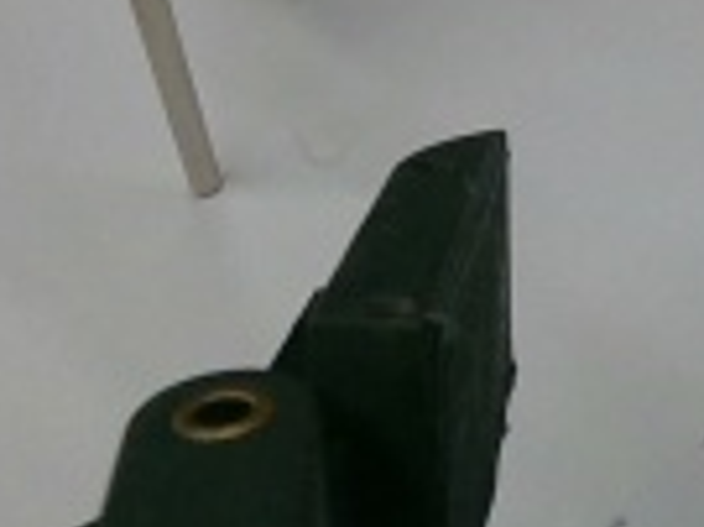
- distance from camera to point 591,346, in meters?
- Point 591,346 sits about 0.178m away.
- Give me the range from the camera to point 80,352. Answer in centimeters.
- Approximately 21.1cm.
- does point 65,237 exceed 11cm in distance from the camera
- Yes
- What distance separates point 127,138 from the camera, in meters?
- About 0.247m.
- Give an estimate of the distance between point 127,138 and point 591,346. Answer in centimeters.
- Roughly 11.4cm in a straight line.
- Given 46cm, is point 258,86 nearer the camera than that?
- Yes
